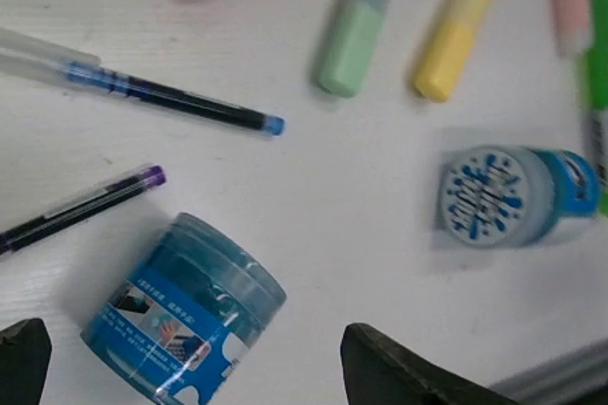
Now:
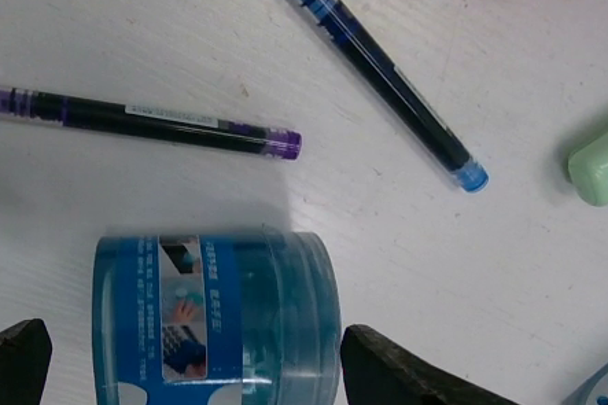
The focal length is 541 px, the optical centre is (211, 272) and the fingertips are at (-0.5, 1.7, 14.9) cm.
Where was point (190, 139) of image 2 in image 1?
[95, 210]
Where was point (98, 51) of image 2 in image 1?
[5, 193]
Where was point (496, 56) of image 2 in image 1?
[237, 51]
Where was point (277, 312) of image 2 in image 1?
[210, 278]
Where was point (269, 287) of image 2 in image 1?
[191, 269]
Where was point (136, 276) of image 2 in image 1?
[124, 338]
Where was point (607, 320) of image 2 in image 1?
[416, 158]
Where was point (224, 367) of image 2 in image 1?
[213, 332]
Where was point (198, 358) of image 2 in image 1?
[197, 343]
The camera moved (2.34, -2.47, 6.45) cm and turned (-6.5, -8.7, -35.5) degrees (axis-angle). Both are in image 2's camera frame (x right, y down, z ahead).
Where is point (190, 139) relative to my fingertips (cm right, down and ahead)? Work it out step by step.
Match in image 1: (95, 210)
Lens distortion: small
Without the rotation = (95, 210) rotated by (6.5, 8.7, 35.5) degrees = (248, 120)
Disparity in x = 248 - 190 = 58 px
Pixels from centre = 248 - 211 = 37 px
Depth = (focal length * move right - pixels from centre * move ahead) / disparity = (541 * 2.34 - 37 * 6.45) / 58 = (1265.94 - 238.65) / 58 = 1027.29 / 58 = 17.7 cm
Right of the camera = (x - centre x) * depth / focal length = (190 - 211) * 17.7 / 541 = -0.7 cm
Down from the camera = (y - centre y) * depth / focal length = (139 - 272) * 17.7 / 541 = -4.4 cm
Offset = (right, down, depth) - fingertips = (-0.7, -4.4, 17.7) - (-0.5, 1.7, 14.9) = (-0.2, -6.1, 2.8) cm
Between the fingers? no
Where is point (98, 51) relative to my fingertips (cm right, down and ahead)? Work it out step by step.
Match in image 1: (5, 193)
Lens distortion: small
Without the rotation = (5, 193) rotated by (6.5, 8.7, 35.5) degrees = (185, 55)
Disparity in x = 185 - 98 = 87 px
Pixels from centre = 185 - 211 = -26 px
Depth = (focal length * move right - pixels from centre * move ahead) / disparity = (541 * 2.34 - (-26) * 6.45) / 87 = (1265.94 - (-167.7)) / 87 = 1433.64 / 87 = 16.5 cm
Right of the camera = (x - centre x) * depth / focal length = (98 - 211) * 16.5 / 541 = -3.4 cm
Down from the camera = (y - centre y) * depth / focal length = (51 - 272) * 16.5 / 541 = -6.7 cm
Offset = (right, down, depth) - fingertips = (-3.4, -6.7, 16.5) - (-0.5, 1.7, 14.9) = (-2.9, -8.4, 1.6) cm
Between the fingers? no
